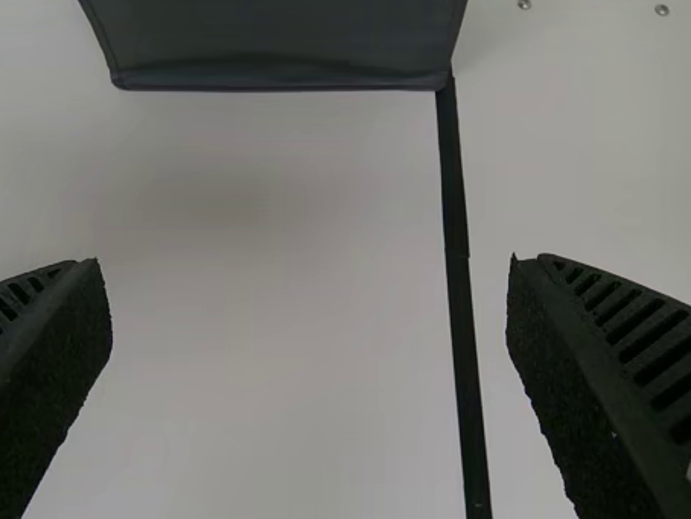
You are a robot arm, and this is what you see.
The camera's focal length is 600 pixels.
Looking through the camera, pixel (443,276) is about 0.46 m away.
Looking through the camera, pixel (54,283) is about 0.10 m away.
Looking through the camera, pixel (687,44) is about 0.56 m away.
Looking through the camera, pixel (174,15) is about 0.44 m away.
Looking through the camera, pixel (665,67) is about 0.55 m away.
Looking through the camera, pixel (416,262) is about 0.47 m away.
